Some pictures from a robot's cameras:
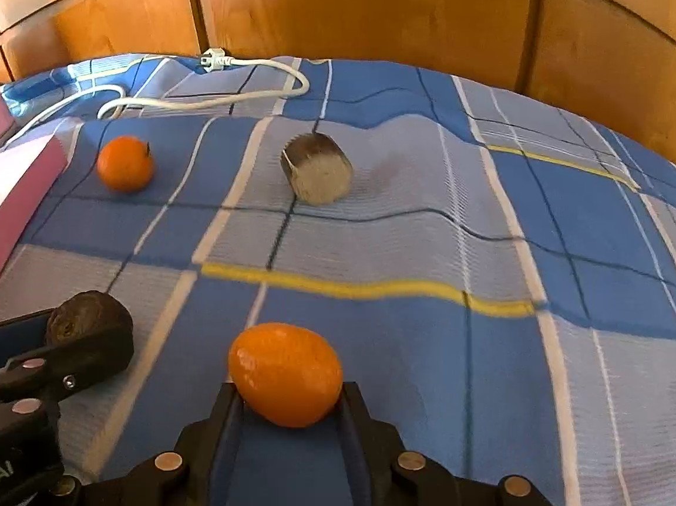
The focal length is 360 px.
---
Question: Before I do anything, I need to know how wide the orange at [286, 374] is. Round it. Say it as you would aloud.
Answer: four centimetres

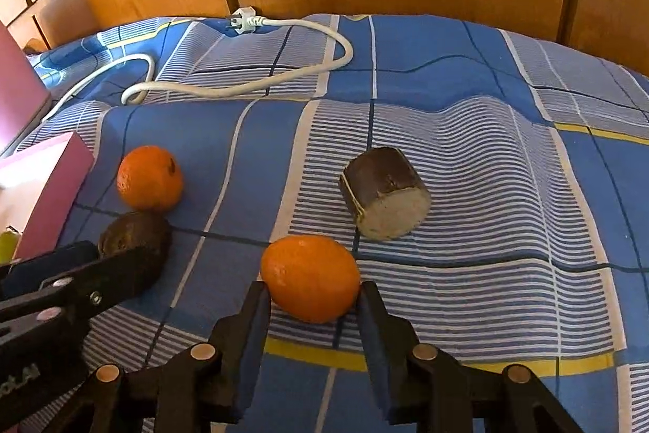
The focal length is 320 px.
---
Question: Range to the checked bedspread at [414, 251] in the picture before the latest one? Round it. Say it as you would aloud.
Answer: sixteen centimetres

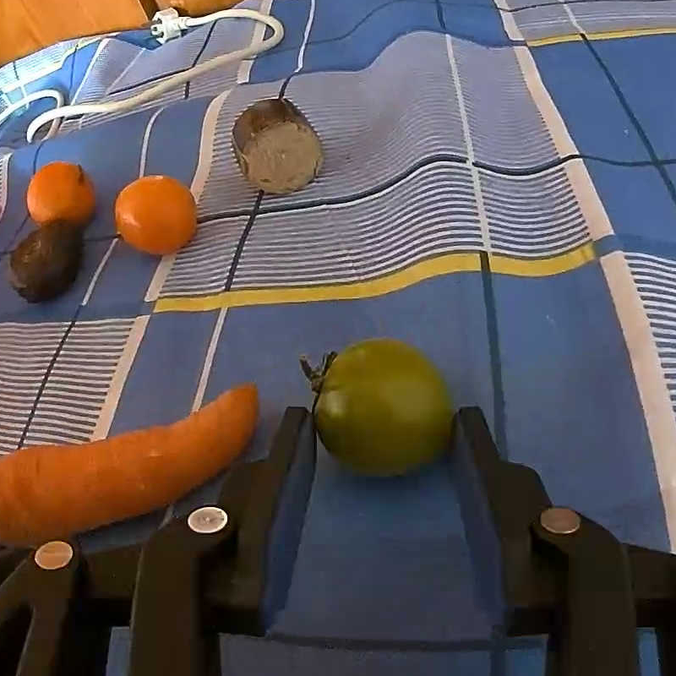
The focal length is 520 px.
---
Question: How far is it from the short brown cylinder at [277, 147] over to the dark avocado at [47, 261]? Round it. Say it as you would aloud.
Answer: twelve centimetres

